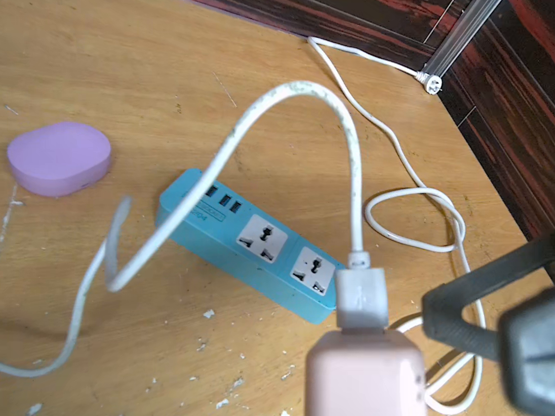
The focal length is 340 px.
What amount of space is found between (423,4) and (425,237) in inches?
17.81

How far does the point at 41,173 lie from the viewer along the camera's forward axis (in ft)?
0.889

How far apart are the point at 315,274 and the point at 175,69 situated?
0.266 m

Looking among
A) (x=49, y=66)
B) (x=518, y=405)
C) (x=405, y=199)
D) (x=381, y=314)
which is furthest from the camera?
(x=405, y=199)

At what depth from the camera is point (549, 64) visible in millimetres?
539

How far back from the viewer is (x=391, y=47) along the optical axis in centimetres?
68.4

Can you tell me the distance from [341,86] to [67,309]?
42.5 centimetres

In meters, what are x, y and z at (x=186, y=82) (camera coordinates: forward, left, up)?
(0.411, 0.089, 0.122)

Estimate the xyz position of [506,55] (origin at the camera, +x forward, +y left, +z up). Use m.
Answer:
(0.608, -0.443, 0.280)

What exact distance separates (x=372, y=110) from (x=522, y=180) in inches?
12.91

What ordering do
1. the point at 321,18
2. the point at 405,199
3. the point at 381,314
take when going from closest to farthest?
the point at 381,314
the point at 405,199
the point at 321,18

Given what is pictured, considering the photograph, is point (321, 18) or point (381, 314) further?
point (321, 18)

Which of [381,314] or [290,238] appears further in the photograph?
[290,238]

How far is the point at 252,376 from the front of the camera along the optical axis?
9.99 inches

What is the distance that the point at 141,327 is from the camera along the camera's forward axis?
0.253 m

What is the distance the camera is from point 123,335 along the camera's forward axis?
24.7 centimetres

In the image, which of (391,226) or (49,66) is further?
(391,226)

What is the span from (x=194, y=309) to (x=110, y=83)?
22.1cm

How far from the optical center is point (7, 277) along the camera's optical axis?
249 millimetres

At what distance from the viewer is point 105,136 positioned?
0.997 feet

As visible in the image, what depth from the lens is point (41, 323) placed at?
23.9 centimetres

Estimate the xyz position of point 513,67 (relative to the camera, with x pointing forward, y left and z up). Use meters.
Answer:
(0.595, -0.451, 0.255)

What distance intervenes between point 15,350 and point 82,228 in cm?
8.4
